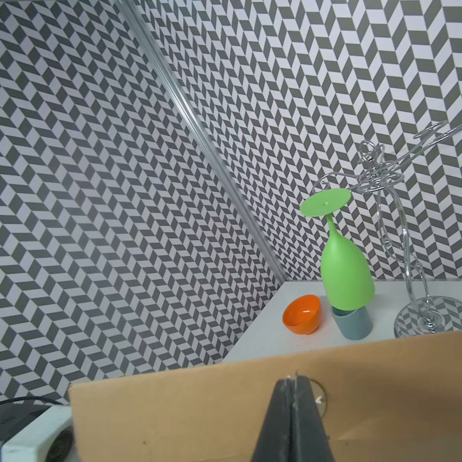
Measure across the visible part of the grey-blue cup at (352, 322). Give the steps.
Real size ≈ 8.0 cm
Edge pixels: (336, 323), (372, 322)
Size in the image = √((372 − 336)² + (323 − 322)²) = 36 px
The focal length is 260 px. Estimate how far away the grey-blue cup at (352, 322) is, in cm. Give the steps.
Depth = focal length × real size / size in the image = 260 × 8.0 / 36 = 57.8 cm
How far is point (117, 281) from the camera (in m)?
0.63
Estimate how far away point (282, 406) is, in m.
0.08
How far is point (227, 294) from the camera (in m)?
0.86
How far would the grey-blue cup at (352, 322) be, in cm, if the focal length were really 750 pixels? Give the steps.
Depth = focal length × real size / size in the image = 750 × 8.0 / 36 = 166.7 cm
